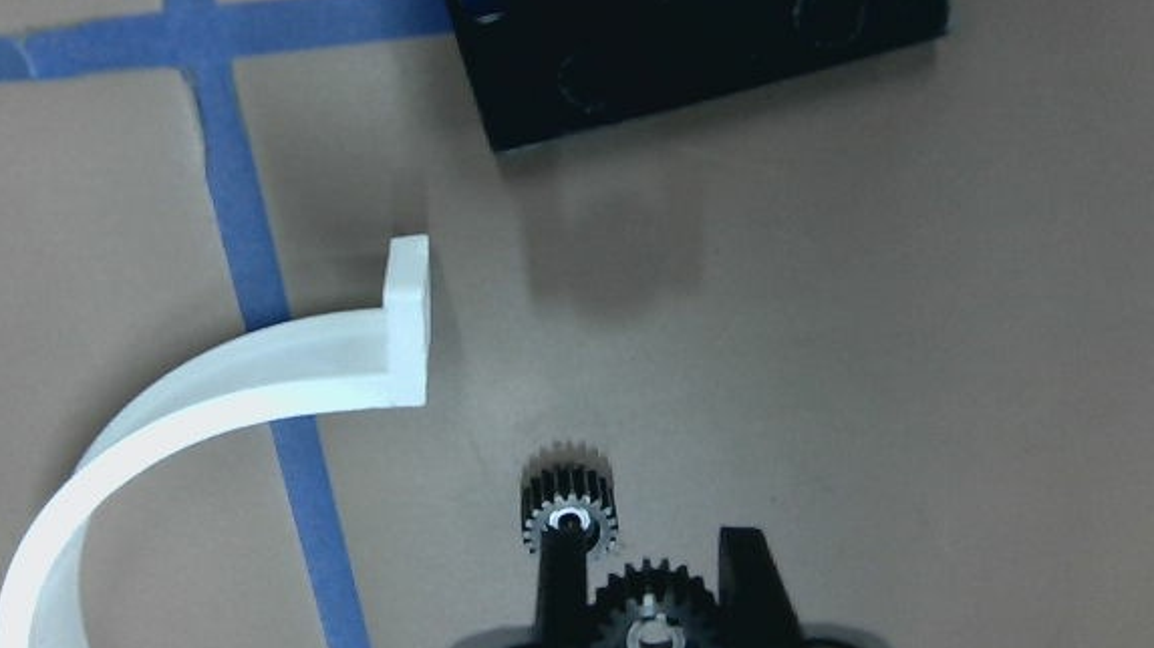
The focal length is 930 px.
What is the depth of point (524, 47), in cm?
16.8
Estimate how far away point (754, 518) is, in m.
0.220
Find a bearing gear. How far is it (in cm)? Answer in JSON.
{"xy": [558, 494], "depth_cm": 20.5}
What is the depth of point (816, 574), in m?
0.227
